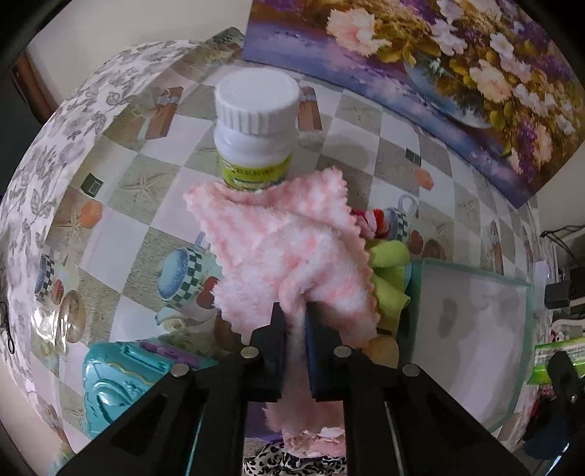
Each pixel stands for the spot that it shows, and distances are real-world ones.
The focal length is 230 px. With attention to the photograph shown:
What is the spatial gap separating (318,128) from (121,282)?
0.26m

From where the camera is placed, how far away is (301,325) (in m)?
0.11

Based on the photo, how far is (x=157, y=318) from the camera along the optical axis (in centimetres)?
15.6

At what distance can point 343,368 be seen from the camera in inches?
2.85

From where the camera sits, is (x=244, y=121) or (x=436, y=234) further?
(x=436, y=234)

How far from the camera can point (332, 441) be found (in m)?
0.11

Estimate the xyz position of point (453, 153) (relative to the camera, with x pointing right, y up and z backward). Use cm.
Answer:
(25.9, 15.7, -26.5)

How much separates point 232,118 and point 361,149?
6.76 inches

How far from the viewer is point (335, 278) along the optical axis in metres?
0.12

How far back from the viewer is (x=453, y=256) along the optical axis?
21.4 cm

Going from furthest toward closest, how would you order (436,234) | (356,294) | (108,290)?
(436,234) → (108,290) → (356,294)

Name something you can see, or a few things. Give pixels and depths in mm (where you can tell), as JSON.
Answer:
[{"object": "teal case", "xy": [120, 384], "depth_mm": 69}, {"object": "tray", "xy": [526, 289]}, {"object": "fluffy pink cloth", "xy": [277, 248], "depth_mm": 129}, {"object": "white pill bottle", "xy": [256, 128], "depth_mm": 109}]

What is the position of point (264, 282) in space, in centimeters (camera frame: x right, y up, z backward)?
(-1.5, -1.8, -12.8)

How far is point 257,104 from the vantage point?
98 mm

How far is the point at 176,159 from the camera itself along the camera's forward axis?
0.19 metres

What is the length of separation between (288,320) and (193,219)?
0.13 m

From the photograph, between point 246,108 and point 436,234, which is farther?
point 436,234

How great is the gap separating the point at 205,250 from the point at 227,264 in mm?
24
